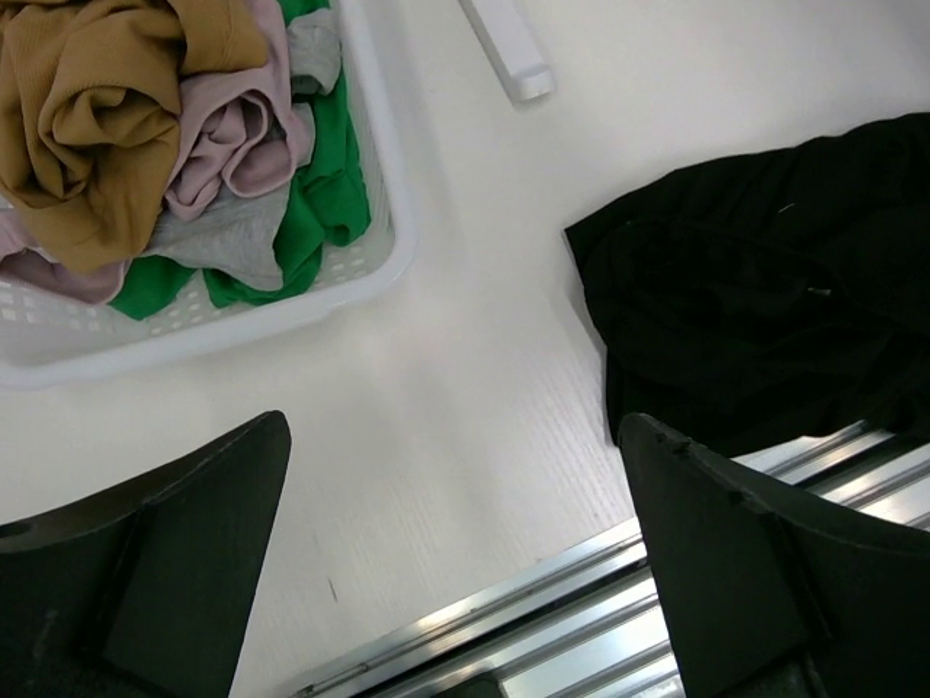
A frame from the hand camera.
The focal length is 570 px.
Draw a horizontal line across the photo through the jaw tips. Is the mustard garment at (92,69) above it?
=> yes
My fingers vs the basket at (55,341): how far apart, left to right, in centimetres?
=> 26.0 centimetres to the left
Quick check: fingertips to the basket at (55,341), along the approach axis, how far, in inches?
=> 6.0 inches
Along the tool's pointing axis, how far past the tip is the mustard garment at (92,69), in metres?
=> 0.196 metres
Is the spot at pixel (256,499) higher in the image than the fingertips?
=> no
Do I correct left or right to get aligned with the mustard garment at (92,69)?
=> left
